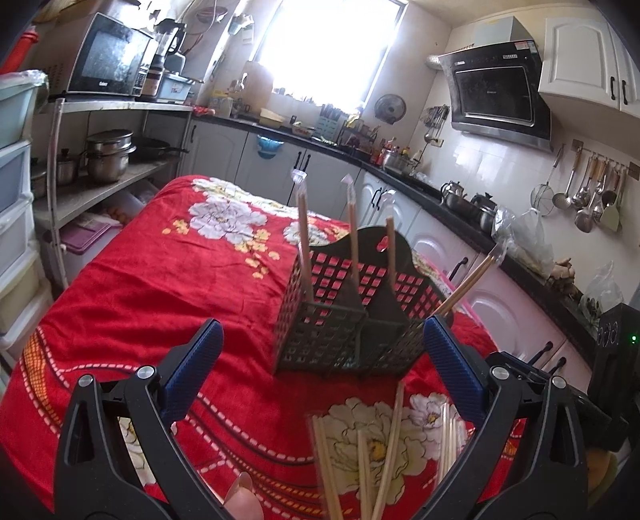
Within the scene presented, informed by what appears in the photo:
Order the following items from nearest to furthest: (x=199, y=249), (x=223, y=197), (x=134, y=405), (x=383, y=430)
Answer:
(x=134, y=405), (x=383, y=430), (x=199, y=249), (x=223, y=197)

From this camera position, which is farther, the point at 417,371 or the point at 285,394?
the point at 417,371

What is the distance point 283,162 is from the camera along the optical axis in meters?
1.567

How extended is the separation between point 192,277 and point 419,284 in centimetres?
29.9

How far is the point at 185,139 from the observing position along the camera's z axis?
133.9cm

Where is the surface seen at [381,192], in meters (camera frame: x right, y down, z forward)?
(0.349, -0.356, 1.346)

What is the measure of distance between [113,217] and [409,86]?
2.536 m

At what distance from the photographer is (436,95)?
1777 mm

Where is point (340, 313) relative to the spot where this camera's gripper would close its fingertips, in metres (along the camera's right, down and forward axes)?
(0.018, 0.015, 0.076)

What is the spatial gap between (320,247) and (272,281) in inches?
5.73

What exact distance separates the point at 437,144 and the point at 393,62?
947 millimetres

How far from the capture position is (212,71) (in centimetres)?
143.9

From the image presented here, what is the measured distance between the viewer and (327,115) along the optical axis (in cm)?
192.3

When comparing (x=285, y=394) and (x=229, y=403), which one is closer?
(x=229, y=403)

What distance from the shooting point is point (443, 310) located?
0.247 metres

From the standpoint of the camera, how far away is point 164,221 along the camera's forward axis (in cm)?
39.3

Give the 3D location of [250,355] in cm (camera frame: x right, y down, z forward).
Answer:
(-7.4, 10.6, 24.1)

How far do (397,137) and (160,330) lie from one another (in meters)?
2.376

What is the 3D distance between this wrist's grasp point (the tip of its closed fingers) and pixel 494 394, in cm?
9.5

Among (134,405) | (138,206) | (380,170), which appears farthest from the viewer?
(380,170)

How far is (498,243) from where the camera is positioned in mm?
574

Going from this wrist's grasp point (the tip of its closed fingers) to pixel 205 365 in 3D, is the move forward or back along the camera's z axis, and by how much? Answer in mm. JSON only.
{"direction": "back", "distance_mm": 42}

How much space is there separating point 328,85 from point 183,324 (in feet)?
7.586

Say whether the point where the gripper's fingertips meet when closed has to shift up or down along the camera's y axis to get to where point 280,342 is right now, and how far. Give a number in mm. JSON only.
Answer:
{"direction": "down", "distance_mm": 53}

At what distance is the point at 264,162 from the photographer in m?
1.547

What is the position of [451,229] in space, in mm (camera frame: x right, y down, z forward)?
(461, -89, 774)

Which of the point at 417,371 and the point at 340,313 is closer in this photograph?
the point at 340,313
